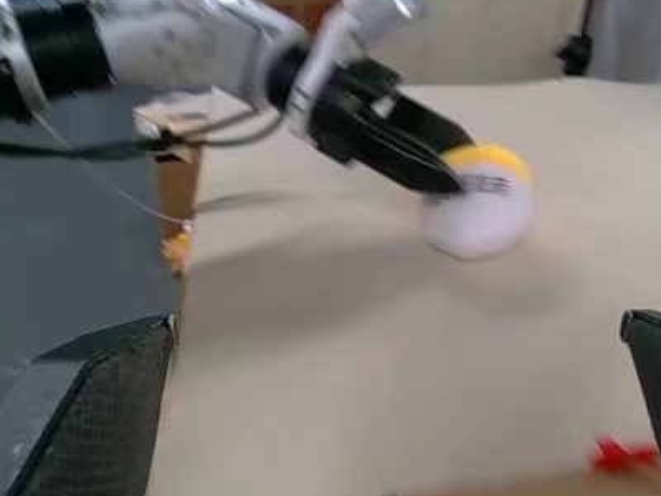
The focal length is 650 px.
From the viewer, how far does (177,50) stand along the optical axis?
38.1 cm

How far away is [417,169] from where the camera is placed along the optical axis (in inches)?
14.35

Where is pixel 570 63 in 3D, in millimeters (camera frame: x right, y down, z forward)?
(377, -289, 1017)

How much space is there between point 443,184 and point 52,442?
0.32m

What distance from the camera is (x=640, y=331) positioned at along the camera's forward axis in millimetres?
97

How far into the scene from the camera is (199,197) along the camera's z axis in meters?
0.49

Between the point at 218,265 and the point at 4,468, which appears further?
the point at 218,265

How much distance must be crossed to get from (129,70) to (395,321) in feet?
0.68

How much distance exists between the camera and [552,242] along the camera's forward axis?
0.43 meters

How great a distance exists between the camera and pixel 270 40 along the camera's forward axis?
1.265 feet

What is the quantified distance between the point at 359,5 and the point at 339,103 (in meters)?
0.06

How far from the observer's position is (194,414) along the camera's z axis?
28.5 cm

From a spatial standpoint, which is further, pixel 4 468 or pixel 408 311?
pixel 408 311

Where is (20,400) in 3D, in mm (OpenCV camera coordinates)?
(-33, 16, 70)

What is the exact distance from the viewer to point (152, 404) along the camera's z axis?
0.10m

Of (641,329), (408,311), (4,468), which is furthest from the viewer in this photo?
(408,311)

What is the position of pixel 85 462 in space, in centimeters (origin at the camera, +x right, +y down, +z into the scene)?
(-2.6, 2.3, 6.9)

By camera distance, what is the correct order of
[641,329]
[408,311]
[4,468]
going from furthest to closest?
1. [408,311]
2. [641,329]
3. [4,468]

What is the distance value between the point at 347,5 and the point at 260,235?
15.2 cm

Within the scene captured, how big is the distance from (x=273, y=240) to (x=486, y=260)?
0.451 feet

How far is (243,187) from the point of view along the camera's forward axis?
500 millimetres

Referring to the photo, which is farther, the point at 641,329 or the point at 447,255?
the point at 447,255

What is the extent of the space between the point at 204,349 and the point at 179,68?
0.17 m
